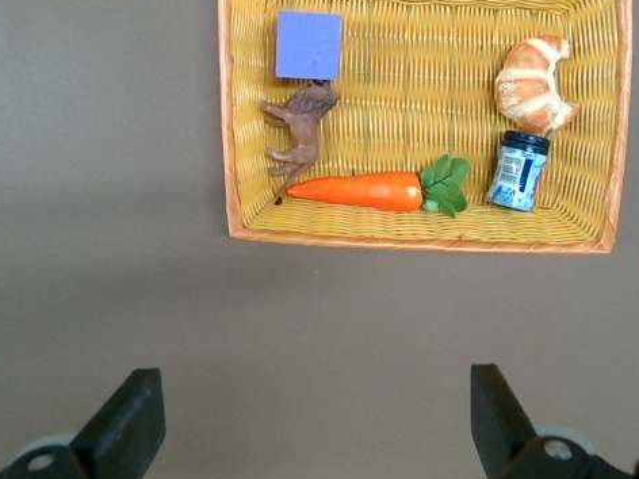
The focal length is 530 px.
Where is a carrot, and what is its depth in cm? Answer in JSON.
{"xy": [433, 188], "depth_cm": 54.8}
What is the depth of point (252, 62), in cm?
52.9
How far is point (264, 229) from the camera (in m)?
0.523
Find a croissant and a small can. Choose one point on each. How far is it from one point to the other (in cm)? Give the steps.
Croissant: pixel (530, 100), depth ≈ 52.1 cm
Small can: pixel (523, 153), depth ≈ 53.0 cm
Gap in the image plane ≈ 5.2 cm
Depth gap = 53.0 - 52.1 = 0.9 cm
Distance = √(gap in the image plane² + depth gap²) = √(5.2² + 0.9²) = 5.3 cm
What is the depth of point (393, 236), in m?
0.532
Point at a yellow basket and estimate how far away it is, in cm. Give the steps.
Pixel: (433, 19)
Opposite edges: (221, 92), (629, 106)
Apparent size = √((629 - 221)² + (106 - 92)²) = 408 px
Actual size ≈ 39.3 cm
Distance from the camera = focal length · actual size / apparent size = 530 · 39.3 / 408 = 51.1 cm
